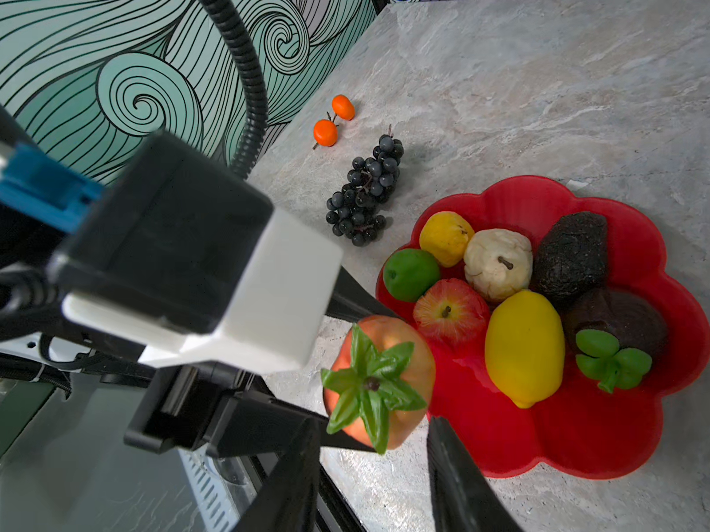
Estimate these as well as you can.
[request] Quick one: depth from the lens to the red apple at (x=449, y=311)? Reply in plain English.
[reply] The red apple at (x=449, y=311) lies at roughly 10.4 inches from the camera.
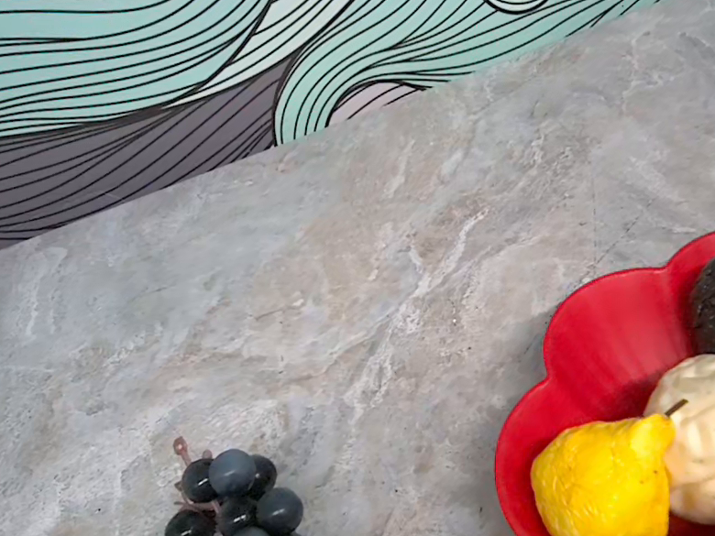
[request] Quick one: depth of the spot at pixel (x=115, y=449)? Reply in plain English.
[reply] The spot at pixel (x=115, y=449) lies at roughly 15.3 inches from the camera.
